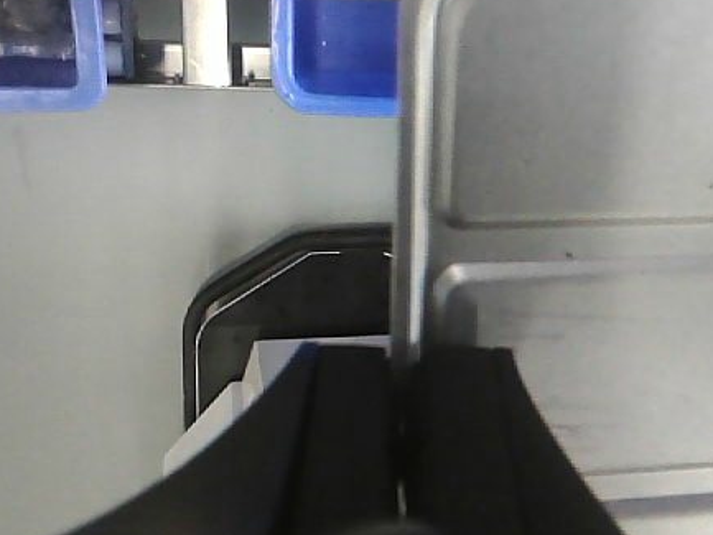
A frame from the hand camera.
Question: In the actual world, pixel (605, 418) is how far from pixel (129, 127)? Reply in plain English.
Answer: Going straight from pixel (605, 418) to pixel (129, 127) covers 86 centimetres.

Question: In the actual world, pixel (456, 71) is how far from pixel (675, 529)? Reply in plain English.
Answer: Going straight from pixel (456, 71) to pixel (675, 529) covers 10 centimetres.

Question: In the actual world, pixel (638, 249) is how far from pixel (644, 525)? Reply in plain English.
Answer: Going straight from pixel (638, 249) to pixel (644, 525) covers 6 centimetres.

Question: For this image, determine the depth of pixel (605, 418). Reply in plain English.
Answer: From where the picture was taken, pixel (605, 418) is about 15 centimetres away.

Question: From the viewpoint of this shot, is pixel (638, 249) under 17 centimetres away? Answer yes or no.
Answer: Yes

